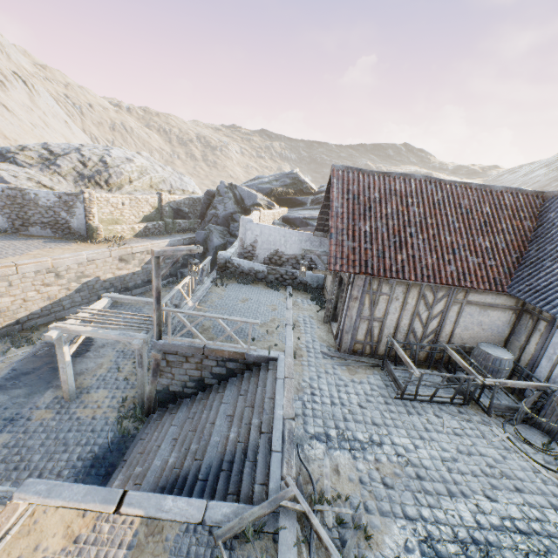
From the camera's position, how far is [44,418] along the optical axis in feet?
31.2

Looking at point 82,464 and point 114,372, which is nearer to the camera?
point 82,464

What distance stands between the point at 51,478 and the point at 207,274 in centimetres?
927

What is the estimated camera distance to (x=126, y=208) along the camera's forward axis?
2094cm

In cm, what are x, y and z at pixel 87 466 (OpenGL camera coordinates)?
(-562, -552, -820)

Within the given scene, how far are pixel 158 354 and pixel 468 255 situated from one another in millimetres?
10270

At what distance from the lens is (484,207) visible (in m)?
9.80

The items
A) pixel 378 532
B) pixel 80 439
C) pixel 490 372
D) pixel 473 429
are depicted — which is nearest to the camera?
pixel 378 532

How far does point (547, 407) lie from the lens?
7.06 meters

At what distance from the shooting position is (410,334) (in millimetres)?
9078

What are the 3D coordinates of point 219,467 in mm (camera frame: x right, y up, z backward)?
(-1334, -4215, -6230)

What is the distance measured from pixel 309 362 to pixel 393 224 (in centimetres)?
526

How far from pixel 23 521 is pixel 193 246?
6.67m

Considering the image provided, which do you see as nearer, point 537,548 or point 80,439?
point 537,548

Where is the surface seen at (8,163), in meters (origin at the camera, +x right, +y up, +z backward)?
(-21.94, 9.36, -22.61)

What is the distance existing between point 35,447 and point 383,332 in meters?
11.4

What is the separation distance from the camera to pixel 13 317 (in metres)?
13.6

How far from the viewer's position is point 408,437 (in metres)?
6.52

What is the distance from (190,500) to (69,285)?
49.9 ft

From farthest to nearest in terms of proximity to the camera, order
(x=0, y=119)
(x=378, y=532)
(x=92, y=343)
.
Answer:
(x=0, y=119)
(x=92, y=343)
(x=378, y=532)

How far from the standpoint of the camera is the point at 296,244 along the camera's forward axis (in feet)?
48.4

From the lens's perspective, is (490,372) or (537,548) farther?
(490,372)

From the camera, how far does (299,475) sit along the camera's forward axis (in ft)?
17.5
